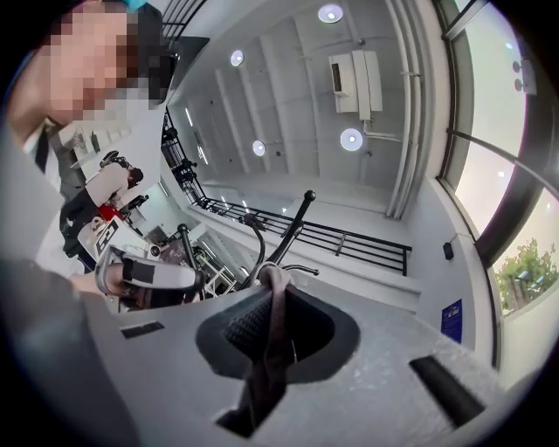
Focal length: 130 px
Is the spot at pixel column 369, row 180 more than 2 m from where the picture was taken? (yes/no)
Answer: yes
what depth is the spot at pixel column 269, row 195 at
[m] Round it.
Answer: 5.08 m
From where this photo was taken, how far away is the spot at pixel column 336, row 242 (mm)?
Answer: 2557 mm
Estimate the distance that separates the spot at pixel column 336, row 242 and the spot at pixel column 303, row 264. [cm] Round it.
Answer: 92 cm
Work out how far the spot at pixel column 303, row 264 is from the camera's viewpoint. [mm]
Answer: 2124 mm
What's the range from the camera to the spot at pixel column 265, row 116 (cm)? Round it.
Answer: 423 cm
